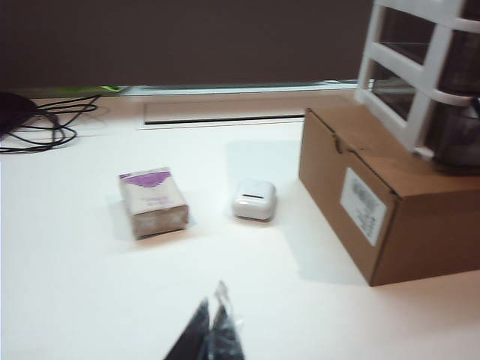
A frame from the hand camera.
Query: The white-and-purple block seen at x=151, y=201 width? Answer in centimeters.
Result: I'd put it at 5.2 centimeters.
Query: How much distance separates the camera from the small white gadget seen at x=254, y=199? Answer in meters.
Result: Approximately 0.334 meters.
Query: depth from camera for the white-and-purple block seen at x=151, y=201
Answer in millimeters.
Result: Looks like 319 millimeters.
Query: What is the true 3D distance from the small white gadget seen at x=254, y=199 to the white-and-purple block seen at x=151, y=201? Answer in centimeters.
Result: It's about 9.8 centimeters.
